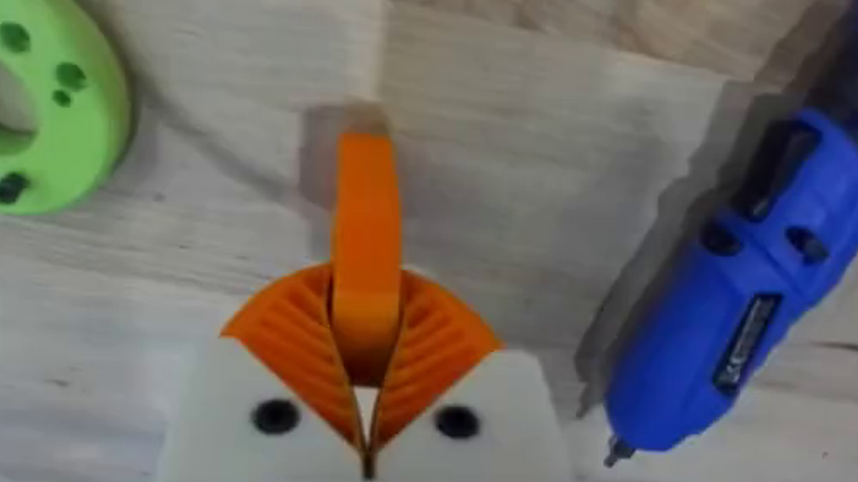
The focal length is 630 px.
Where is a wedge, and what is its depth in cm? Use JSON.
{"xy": [366, 236], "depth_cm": 18.8}
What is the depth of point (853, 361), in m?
0.294
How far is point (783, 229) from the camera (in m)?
0.213
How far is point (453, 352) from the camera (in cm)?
16.5
